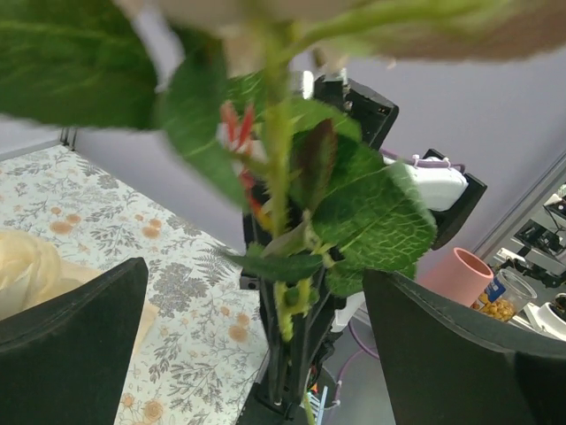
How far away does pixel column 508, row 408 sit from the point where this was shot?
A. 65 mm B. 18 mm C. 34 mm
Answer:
A.
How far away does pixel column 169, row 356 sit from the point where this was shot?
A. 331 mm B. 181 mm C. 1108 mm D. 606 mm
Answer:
D.
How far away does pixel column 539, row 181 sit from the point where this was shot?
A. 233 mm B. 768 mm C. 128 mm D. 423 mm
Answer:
B.
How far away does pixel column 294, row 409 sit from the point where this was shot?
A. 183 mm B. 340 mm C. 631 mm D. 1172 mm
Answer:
C.
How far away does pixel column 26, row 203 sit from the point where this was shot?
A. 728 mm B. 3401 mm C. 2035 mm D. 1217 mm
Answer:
A.
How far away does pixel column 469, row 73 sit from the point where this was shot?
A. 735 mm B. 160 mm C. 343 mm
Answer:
A.
